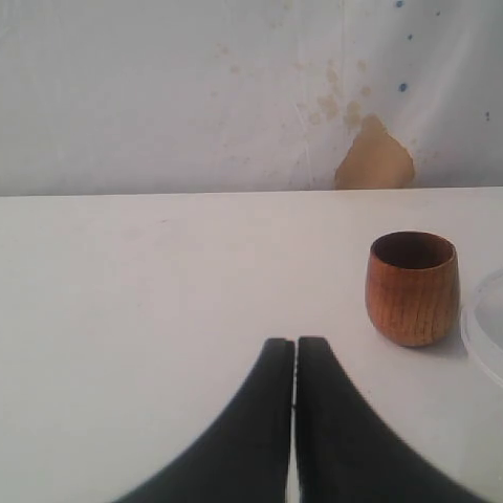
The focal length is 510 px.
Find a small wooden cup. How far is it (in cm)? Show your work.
Location: (412, 288)
Endpoints: (412, 232), (412, 346)
Span in the image = 346 - 232 = 114 px
Actual span: about 9.2 cm
Depth = focal length * actual span / span in the image = 510 * 9.2 / 114 = 41.2 cm
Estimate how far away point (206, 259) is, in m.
0.557
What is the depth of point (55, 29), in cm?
62.7
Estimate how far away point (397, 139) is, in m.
0.672
